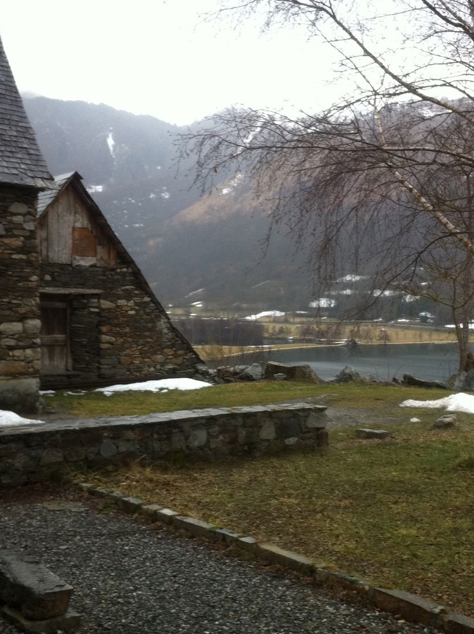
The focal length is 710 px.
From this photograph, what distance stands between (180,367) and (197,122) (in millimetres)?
9695

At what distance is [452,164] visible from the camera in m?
7.47

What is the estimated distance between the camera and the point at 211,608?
416 cm

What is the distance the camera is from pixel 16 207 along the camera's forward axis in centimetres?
1215

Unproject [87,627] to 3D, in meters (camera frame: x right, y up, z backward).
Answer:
(-0.82, -1.69, -3.84)

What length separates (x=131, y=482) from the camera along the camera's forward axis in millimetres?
7177

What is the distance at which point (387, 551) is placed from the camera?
5.17m

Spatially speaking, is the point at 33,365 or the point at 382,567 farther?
the point at 33,365

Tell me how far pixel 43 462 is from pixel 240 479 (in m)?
2.04

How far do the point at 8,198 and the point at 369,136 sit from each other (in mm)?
6501

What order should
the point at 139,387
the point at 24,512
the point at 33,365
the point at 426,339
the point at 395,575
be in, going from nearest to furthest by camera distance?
the point at 395,575
the point at 24,512
the point at 33,365
the point at 139,387
the point at 426,339

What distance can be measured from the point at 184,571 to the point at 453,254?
9.98m

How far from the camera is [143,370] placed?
1758 centimetres

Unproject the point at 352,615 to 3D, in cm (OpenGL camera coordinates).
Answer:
(68, -178, -411)

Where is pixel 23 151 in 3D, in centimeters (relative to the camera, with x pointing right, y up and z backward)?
(-368, 285, -1257)

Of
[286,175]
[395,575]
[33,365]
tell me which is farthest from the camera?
[33,365]

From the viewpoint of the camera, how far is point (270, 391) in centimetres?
1642

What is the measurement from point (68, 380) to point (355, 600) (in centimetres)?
1325

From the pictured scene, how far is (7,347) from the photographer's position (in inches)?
476

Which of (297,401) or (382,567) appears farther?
(297,401)

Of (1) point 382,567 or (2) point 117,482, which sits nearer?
(1) point 382,567

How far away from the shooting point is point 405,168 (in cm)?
794

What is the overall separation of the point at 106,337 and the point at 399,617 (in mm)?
13645
